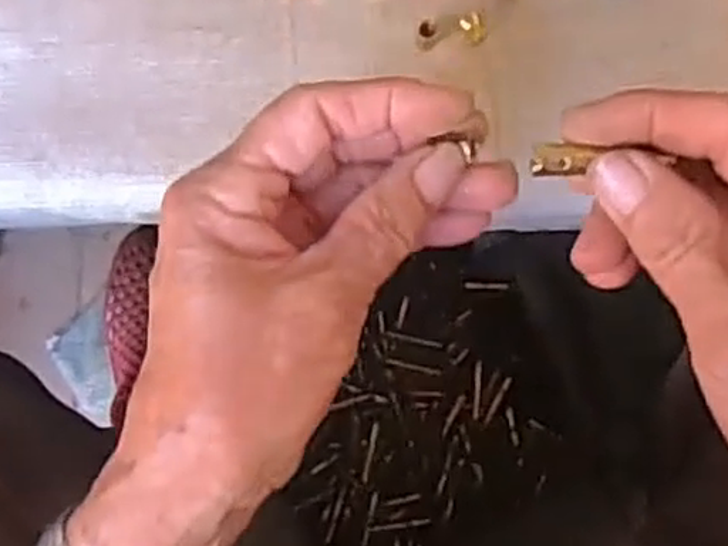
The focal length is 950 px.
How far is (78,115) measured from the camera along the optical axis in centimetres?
38.0

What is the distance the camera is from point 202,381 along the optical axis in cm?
25.5

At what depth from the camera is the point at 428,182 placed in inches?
11.07

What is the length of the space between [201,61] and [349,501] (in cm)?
35.8

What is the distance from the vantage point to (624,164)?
0.891ft

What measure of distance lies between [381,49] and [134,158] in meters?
0.110

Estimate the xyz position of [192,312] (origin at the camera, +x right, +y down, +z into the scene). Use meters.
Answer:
(-0.049, 0.011, 0.261)

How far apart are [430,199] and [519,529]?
1.031ft

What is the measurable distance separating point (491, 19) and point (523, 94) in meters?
0.035

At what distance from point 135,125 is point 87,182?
0.031m

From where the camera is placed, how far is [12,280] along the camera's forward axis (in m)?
0.782

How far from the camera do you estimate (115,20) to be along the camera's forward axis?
1.276 ft

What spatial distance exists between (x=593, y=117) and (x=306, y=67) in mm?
153

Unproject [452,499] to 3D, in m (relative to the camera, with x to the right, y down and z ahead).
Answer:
(0.056, 0.151, 0.643)

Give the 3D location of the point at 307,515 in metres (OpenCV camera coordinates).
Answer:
(-0.041, 0.165, 0.645)

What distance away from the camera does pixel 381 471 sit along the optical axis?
2.129ft

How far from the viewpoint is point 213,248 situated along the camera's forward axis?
0.859 ft

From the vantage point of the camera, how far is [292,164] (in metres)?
0.274
